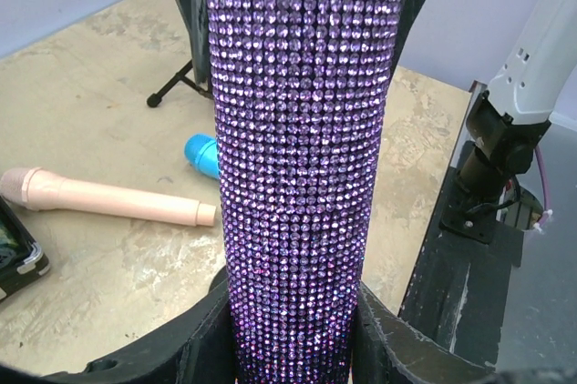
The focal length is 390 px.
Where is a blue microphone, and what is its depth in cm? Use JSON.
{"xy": [200, 152], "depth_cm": 49.1}
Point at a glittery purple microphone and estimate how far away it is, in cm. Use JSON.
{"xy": [300, 52], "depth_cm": 7.0}
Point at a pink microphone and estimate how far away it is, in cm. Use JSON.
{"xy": [32, 186], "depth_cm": 42.3}
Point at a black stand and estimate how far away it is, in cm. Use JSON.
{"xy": [180, 77], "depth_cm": 56.8}
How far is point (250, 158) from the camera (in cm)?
8.1
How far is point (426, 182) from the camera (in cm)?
57.7
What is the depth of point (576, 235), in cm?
54.7
